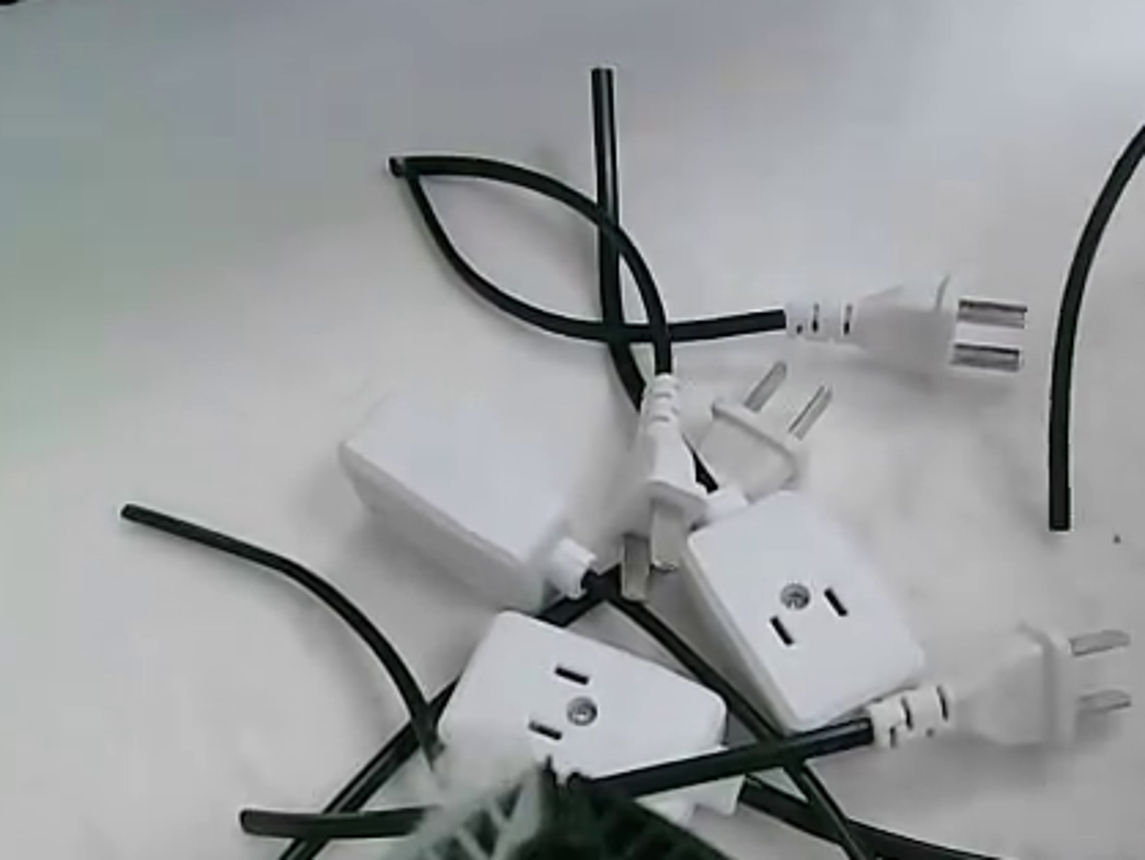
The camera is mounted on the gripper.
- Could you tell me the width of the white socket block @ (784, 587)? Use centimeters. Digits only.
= 3.0
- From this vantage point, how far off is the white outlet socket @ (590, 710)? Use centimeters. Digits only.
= 21.7
